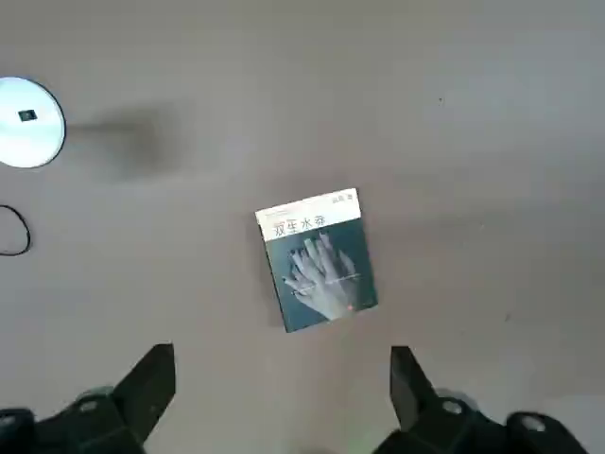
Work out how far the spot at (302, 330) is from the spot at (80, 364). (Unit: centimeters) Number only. 41.7
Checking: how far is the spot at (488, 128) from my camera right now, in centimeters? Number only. 58.2
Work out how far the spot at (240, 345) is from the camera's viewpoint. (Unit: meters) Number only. 0.664
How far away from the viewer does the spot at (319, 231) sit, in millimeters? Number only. 598
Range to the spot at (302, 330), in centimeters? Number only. 65.9
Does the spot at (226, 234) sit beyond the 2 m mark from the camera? No.
